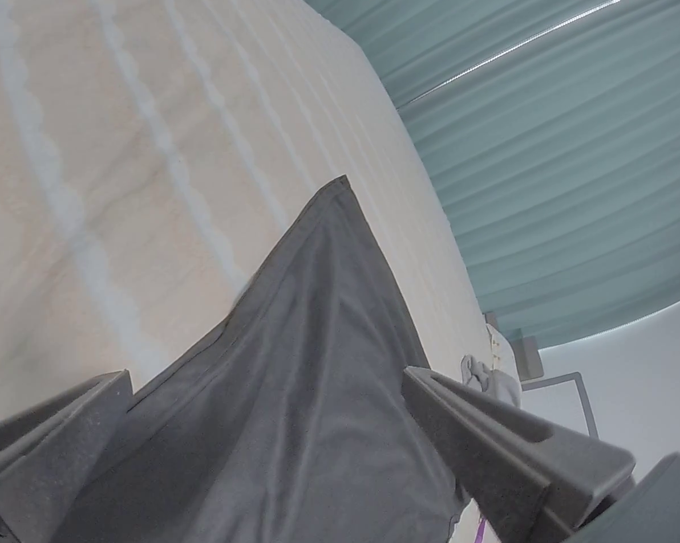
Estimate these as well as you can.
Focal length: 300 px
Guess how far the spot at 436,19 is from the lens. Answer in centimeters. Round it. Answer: 121 centimeters
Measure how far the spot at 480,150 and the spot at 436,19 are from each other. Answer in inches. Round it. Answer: 28 inches
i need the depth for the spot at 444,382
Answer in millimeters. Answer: 89 millimeters
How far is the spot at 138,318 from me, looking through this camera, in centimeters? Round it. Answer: 12 centimeters
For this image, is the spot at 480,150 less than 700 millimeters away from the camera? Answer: no
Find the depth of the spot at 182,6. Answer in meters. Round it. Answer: 0.19 meters
